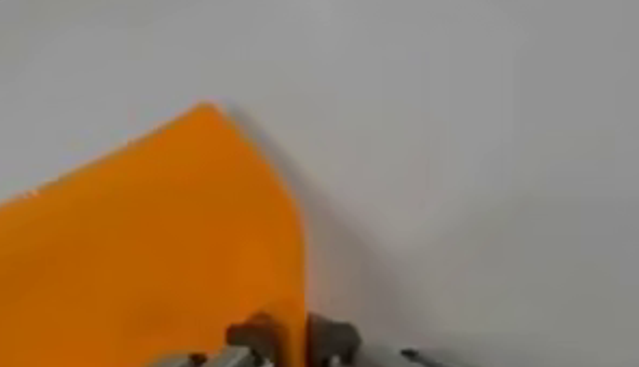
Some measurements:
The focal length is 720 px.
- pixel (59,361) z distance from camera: 0.282 metres
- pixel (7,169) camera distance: 0.406 metres
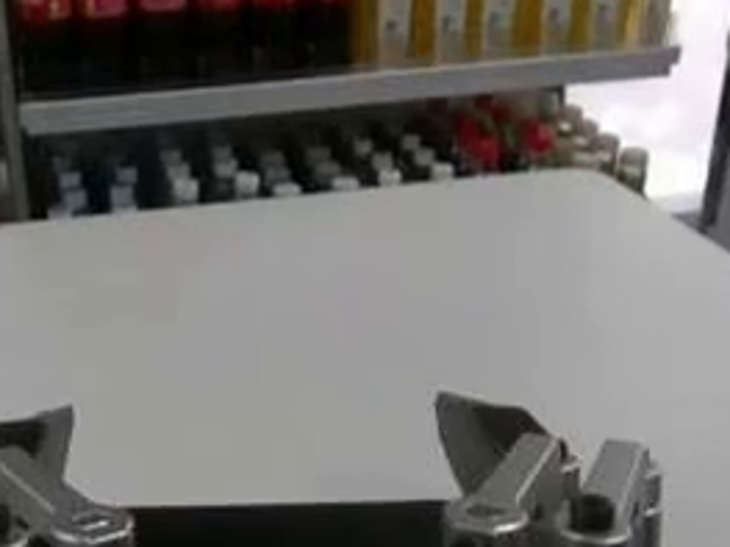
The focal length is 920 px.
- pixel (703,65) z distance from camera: 1.953 metres
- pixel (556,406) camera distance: 0.445 metres
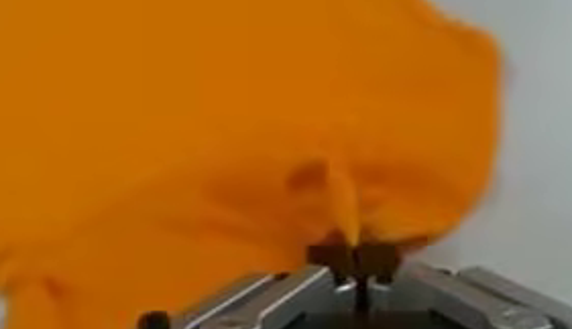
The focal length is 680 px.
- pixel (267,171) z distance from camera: 0.282 metres
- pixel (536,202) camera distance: 0.282 metres
